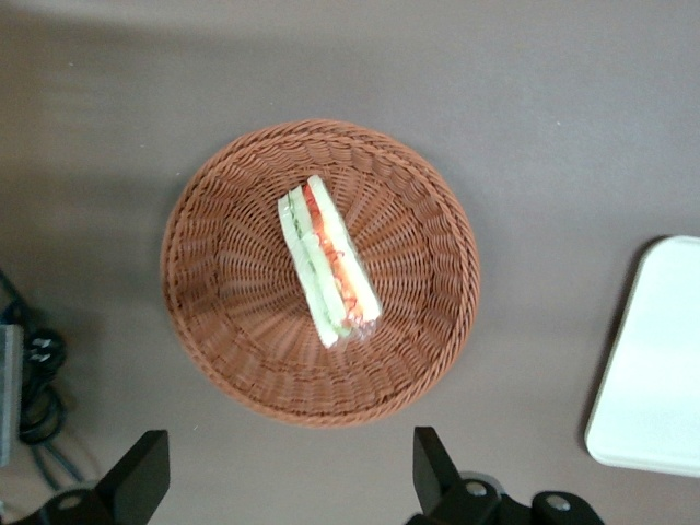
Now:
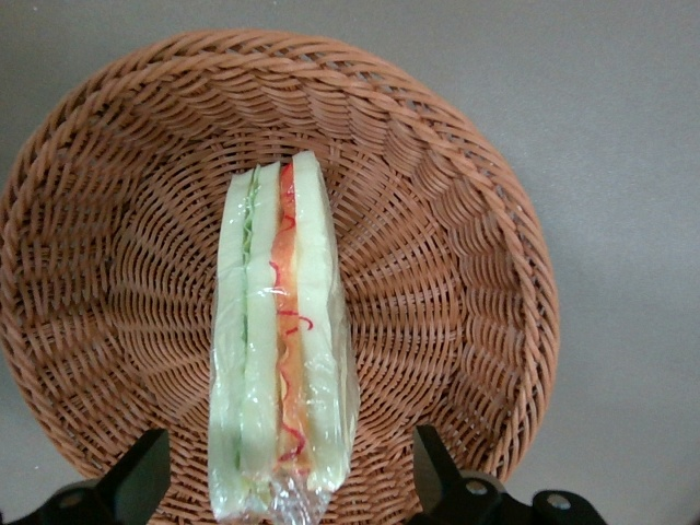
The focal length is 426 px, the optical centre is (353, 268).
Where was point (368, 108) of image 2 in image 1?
[338, 145]
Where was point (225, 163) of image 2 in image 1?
[269, 196]
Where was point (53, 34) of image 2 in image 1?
[154, 156]
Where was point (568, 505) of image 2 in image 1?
on the gripper
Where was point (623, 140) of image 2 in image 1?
[479, 117]
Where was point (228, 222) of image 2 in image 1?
[284, 223]
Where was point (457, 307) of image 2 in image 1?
[420, 236]
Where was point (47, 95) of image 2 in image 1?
[157, 190]
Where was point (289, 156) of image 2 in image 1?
[304, 181]
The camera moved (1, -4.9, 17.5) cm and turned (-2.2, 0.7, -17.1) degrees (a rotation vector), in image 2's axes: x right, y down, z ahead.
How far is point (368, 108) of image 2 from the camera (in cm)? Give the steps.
Same point in image 1: (338, 145)
Lens distortion: small
Without the rotation = (338, 145) rotated by (2.2, -0.7, 17.1) degrees = (372, 128)
Shift in y = 128 - 108 = 20 px
Pixels from centre = 128 - 268 = -140 px
Depth = (focal length * move down - pixels from centre * move ahead) / shift = (426 * (-4.9) - (-140) * 17.5) / 20 = (-2087.4 - (-2450)) / 20 = 362.6 / 20 = 18.1 cm
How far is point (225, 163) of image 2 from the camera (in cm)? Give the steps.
Same point in image 1: (269, 196)
Lens distortion: small
Without the rotation = (269, 196) rotated by (2.2, -0.7, 17.1) degrees = (291, 157)
Shift in x = 291 - 225 = 66 px
Pixels from centre = 291 - 353 = -62 px
Depth = (focal length * move right - pixels from centre * move ahead) / shift = (426 * 1 - (-62) * 17.5) / 66 = (426 - (-1085)) / 66 = 1511 / 66 = 22.9 cm
